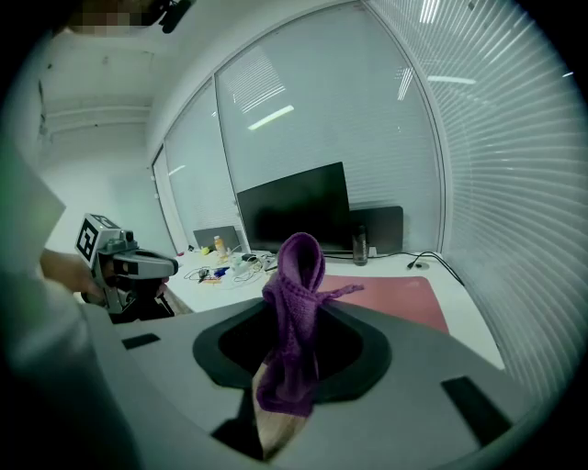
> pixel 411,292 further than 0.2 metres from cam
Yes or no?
Yes.
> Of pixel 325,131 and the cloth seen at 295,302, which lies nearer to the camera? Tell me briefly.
The cloth seen at 295,302 is the nearer one.
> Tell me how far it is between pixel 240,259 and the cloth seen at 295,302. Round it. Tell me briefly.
About 0.90 metres apart.
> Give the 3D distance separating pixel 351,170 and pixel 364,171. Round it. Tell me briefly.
It's about 0.06 metres.
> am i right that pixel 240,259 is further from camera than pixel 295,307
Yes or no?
Yes.
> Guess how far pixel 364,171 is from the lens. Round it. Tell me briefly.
I'd say 0.60 metres.
